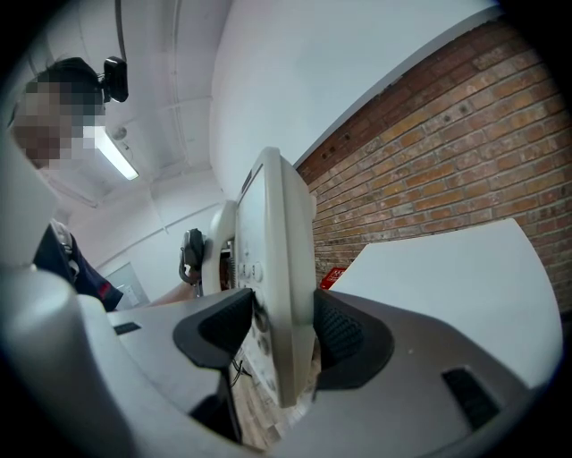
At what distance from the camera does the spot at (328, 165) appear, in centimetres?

~78.7 centimetres.

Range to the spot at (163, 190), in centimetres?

~210.9 centimetres.

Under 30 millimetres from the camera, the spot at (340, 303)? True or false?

False.

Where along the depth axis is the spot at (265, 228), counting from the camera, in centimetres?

~9.0 centimetres.

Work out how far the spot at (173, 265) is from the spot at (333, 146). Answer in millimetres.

~2830 millimetres.

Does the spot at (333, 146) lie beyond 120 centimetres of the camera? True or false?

False.

